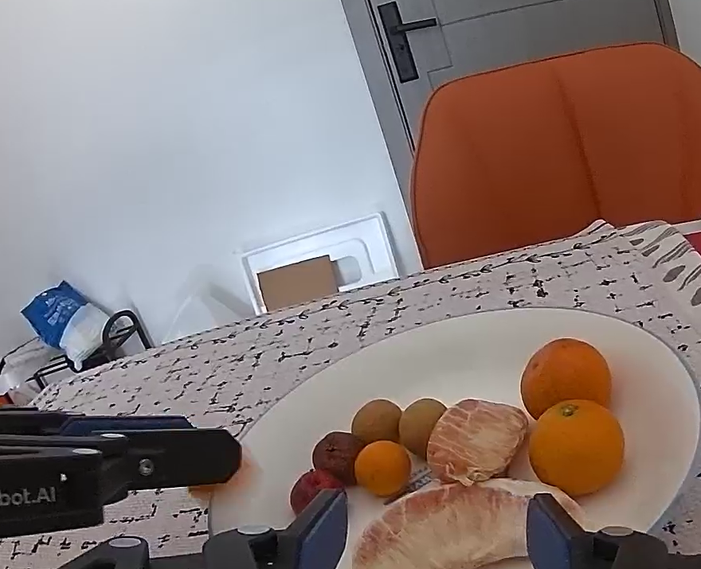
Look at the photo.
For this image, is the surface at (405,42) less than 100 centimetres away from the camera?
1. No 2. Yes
1
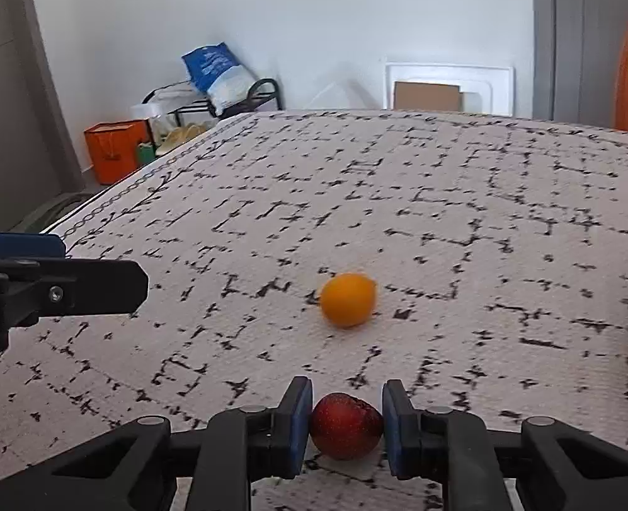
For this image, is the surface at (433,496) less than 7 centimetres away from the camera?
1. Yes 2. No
2
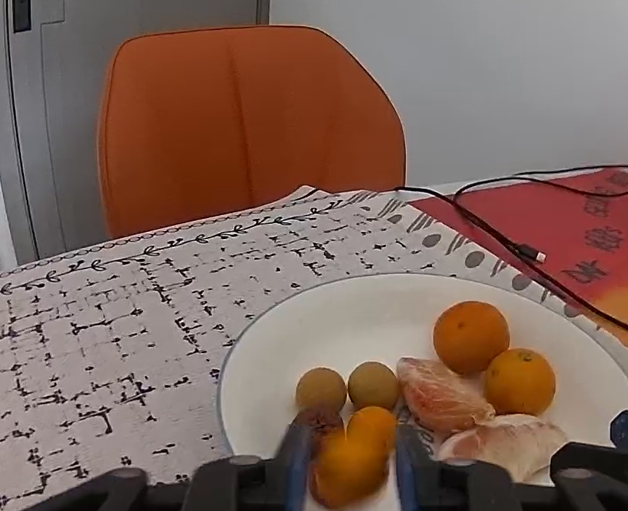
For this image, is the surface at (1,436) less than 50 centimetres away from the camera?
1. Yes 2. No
1
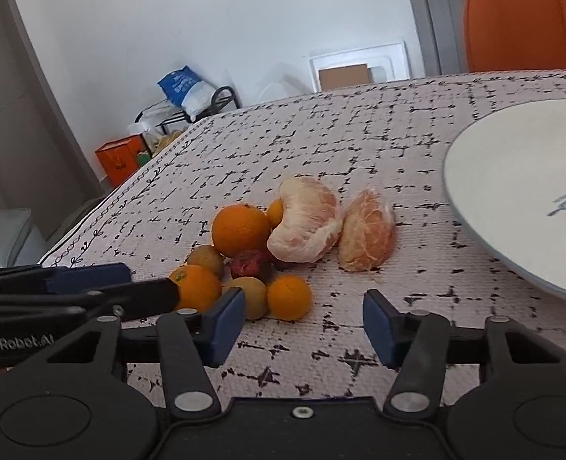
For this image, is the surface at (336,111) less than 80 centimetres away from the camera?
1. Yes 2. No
1
